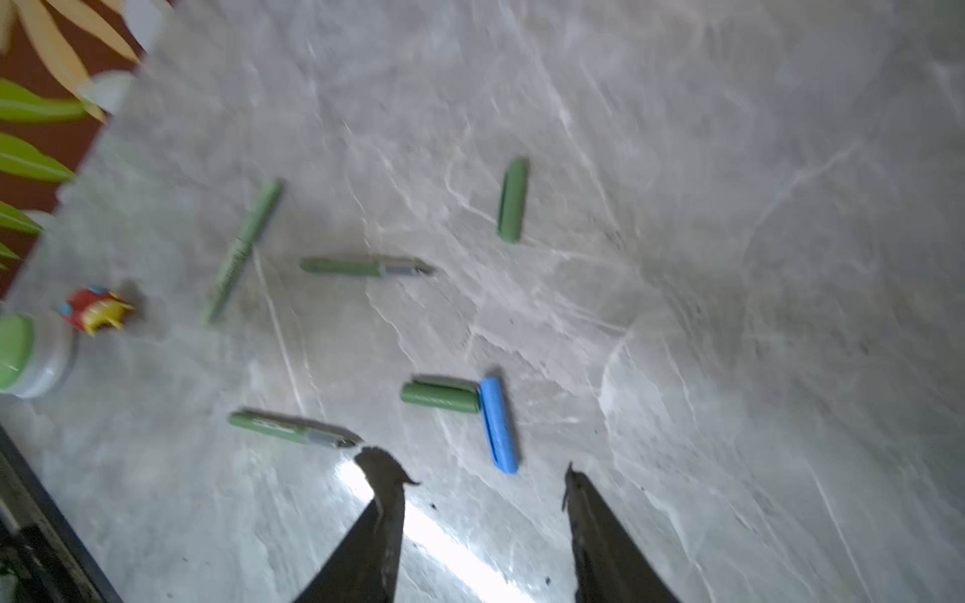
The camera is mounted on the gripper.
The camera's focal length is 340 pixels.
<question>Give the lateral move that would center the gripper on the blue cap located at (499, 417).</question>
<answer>1.4 cm to the right.</answer>
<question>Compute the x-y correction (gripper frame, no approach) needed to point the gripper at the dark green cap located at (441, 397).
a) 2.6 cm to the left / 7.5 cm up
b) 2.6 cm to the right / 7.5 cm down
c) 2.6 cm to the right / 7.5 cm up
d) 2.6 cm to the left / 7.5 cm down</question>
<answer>d) 2.6 cm to the left / 7.5 cm down</answer>
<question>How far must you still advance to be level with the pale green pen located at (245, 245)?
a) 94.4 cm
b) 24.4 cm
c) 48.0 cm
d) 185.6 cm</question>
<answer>b) 24.4 cm</answer>
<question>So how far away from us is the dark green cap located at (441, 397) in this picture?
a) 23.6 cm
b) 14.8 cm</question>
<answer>a) 23.6 cm</answer>
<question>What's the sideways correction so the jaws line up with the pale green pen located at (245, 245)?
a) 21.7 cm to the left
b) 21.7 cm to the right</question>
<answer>a) 21.7 cm to the left</answer>
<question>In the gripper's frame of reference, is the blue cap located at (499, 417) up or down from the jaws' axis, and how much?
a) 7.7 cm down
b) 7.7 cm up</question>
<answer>a) 7.7 cm down</answer>
